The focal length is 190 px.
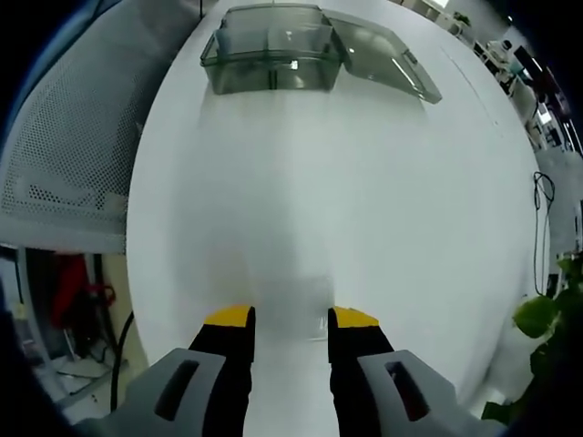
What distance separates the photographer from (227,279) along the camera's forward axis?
0.12 metres

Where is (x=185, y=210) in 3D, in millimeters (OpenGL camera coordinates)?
(-80, 9, -130)

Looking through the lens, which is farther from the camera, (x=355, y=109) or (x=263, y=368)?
(x=355, y=109)

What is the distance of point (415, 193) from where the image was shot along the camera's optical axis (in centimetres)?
14.3

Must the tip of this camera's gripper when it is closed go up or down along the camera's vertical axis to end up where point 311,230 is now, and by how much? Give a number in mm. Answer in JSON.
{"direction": "up", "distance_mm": 57}

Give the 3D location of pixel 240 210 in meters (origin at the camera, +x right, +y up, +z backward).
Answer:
(-0.036, 0.009, -0.132)

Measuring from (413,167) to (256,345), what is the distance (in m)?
0.20

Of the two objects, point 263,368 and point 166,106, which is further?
point 166,106

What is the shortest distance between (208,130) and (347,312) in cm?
17.0

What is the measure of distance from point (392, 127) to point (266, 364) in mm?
233

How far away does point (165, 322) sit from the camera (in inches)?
4.56

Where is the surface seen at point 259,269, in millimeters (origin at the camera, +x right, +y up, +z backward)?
(-22, -31, -127)

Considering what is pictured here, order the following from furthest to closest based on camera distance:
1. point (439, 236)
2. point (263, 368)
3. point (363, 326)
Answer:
point (439, 236) > point (263, 368) > point (363, 326)

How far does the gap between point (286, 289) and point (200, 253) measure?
6.6 centimetres

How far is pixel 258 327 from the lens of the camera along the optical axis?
0.12m

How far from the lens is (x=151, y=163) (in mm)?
134

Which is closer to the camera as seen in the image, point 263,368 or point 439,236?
point 263,368

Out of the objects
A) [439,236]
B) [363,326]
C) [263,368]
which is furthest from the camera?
[439,236]

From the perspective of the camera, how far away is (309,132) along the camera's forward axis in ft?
0.47

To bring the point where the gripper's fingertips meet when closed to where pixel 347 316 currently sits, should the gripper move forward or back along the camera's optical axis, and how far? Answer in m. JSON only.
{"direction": "back", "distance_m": 0.034}

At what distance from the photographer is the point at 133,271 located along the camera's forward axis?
0.12 m

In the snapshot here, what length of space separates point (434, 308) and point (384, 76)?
0.696ft

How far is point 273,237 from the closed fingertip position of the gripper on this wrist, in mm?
55

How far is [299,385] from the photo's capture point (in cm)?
11.5

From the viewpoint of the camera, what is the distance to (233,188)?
0.13m

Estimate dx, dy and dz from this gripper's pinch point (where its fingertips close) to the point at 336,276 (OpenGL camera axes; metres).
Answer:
(0.027, 0.025, -0.004)

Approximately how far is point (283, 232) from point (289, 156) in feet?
0.19
